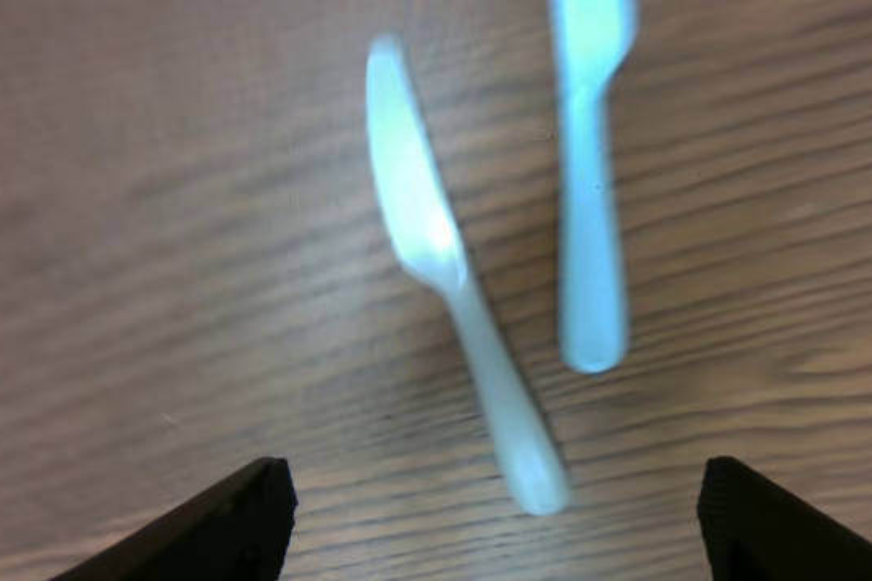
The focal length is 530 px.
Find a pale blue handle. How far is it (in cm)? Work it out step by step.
Location: (593, 281)
Edge pixels: (593, 94), (593, 372)
Size in pixels = 372 − 94 = 278 px
True size ≈ 9.4 cm
Depth = focal length × true size ÷ size in pixels = 530 × 9.4 ÷ 278 = 17.9 cm
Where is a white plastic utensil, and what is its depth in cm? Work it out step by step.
Location: (414, 200)
Edge pixels: (368, 73), (539, 514)
Size in pixels = √((539 − 368)² + (514 − 73)²) = 473 px
True size ≈ 16.9 cm
Depth = focal length × true size ÷ size in pixels = 530 × 16.9 ÷ 473 = 18.9 cm
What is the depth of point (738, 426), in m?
0.20
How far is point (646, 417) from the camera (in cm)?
19.8
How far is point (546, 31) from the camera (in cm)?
16.8
